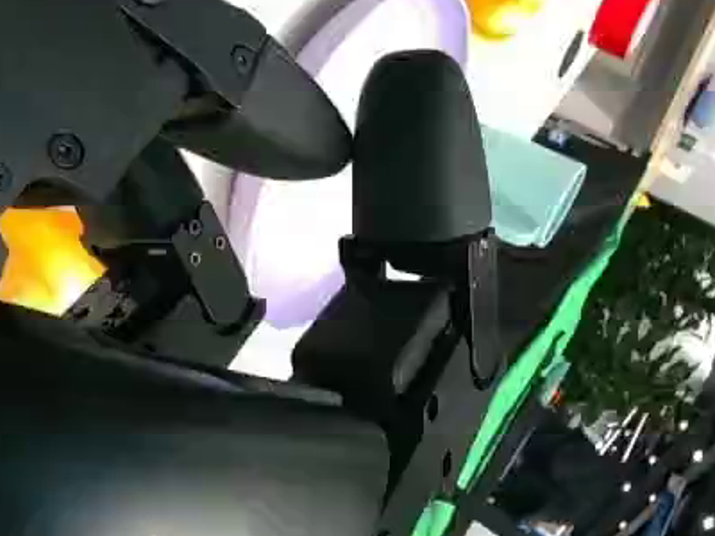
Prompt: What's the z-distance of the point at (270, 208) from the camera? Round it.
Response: 34 centimetres

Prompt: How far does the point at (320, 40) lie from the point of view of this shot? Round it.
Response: 28 centimetres

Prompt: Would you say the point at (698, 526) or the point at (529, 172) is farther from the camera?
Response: The point at (698, 526)

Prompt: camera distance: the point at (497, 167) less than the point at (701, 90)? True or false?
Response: True

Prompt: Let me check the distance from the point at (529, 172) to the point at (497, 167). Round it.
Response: 3 centimetres

